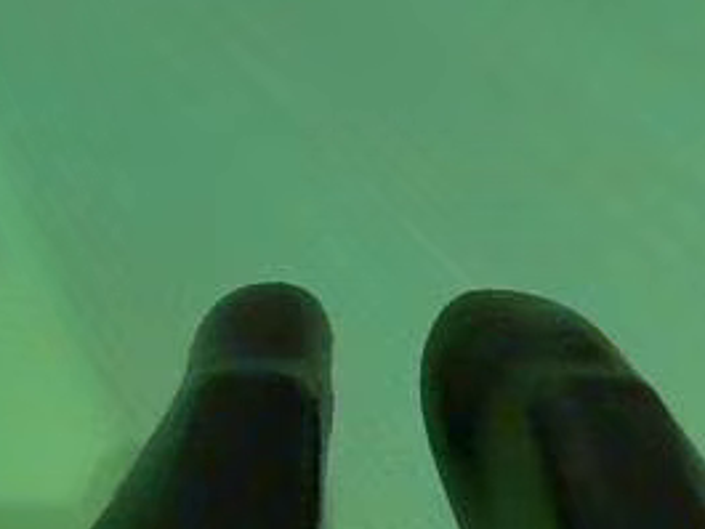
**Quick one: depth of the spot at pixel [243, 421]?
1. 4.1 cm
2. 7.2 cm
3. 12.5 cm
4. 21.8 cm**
2.

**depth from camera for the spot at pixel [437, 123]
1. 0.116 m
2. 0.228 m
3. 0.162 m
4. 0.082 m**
2.

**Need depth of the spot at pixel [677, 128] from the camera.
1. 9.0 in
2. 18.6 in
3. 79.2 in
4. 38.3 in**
1.

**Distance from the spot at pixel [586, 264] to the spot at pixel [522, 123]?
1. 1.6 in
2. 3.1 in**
1.

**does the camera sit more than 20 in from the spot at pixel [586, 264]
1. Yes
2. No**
2.

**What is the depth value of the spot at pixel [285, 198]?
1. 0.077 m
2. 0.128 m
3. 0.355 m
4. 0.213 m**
4.

